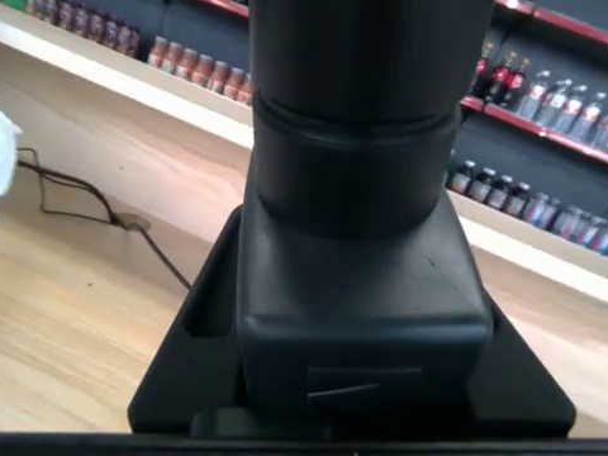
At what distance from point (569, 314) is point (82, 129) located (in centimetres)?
62.4

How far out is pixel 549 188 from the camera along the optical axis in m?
1.76

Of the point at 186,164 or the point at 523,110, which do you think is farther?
the point at 523,110

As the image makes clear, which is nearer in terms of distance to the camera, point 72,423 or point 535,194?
point 72,423

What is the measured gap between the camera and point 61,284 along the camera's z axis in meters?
0.36

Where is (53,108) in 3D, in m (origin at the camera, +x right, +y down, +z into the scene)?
(-0.324, -0.155, 0.523)

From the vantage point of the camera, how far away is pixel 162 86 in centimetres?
41.3

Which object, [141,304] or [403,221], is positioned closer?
[403,221]

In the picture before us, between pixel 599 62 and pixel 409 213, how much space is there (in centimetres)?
201.6

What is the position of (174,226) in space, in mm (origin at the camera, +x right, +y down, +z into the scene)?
(-168, -2, 529)

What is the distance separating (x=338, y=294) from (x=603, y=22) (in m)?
2.08

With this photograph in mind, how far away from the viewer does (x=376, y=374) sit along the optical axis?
6.3cm

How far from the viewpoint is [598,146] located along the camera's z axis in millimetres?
1608

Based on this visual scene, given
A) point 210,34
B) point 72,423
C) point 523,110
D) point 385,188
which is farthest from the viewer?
point 210,34

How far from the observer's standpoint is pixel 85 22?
185.4 centimetres

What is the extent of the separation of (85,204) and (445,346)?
0.52 metres

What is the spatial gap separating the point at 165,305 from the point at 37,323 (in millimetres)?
104

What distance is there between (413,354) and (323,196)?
28mm

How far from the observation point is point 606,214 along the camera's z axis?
1735 millimetres

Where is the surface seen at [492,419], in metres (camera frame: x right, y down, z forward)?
(0.029, 0.030, 0.064)

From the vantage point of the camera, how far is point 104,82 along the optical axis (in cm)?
40.6

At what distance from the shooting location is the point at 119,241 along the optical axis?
1.491 feet

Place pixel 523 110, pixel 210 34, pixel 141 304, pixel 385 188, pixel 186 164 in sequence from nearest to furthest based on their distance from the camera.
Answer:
1. pixel 385 188
2. pixel 141 304
3. pixel 186 164
4. pixel 523 110
5. pixel 210 34
